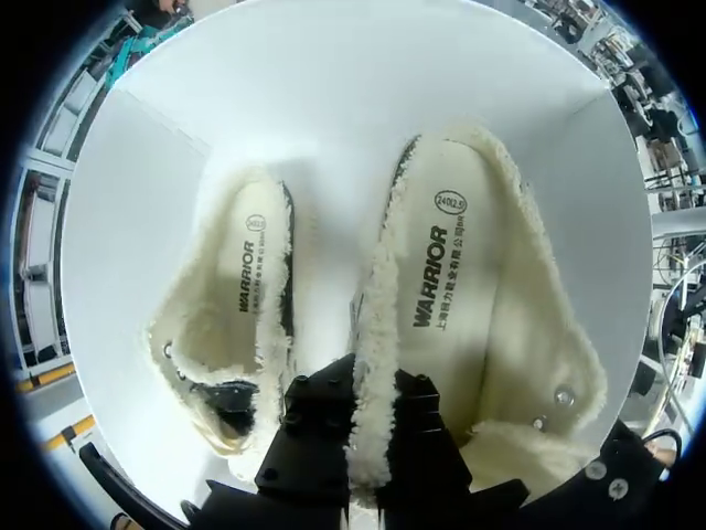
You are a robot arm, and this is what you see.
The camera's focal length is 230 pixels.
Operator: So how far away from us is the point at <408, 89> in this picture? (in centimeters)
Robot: About 24.0 cm from the camera.
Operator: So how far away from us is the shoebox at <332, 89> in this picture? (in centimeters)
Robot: About 23.4 cm from the camera.
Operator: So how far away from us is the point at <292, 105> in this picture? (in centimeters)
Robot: About 22.8 cm from the camera.
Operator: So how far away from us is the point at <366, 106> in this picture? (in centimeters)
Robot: About 23.1 cm from the camera.
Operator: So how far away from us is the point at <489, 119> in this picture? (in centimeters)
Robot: About 24.0 cm from the camera.
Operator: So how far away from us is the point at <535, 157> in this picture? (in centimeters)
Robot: About 23.6 cm from the camera.
